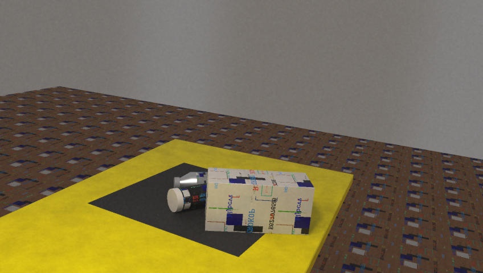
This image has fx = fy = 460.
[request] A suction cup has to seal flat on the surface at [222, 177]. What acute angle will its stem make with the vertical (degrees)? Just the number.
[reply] 0
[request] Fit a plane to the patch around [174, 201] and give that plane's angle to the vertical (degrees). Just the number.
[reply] 0
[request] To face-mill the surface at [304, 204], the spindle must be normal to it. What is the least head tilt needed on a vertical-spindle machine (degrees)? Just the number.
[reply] 90
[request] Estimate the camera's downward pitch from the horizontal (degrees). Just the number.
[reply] 15
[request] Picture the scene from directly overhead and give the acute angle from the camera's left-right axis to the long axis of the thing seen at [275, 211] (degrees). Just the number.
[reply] 5
